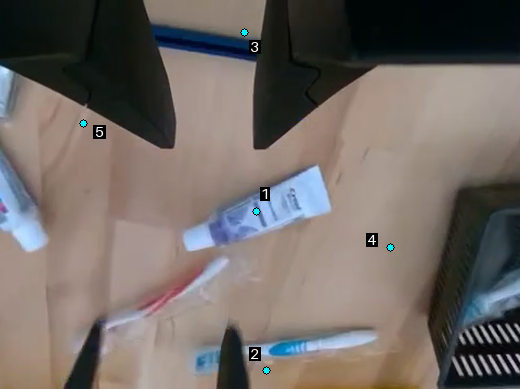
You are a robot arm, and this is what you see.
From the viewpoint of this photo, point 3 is nineteen centimetres away.
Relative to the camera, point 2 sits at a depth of thirty-three centimetres.
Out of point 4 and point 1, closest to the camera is point 1.
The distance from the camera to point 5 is twenty-one centimetres.
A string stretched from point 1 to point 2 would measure eighteen centimetres.
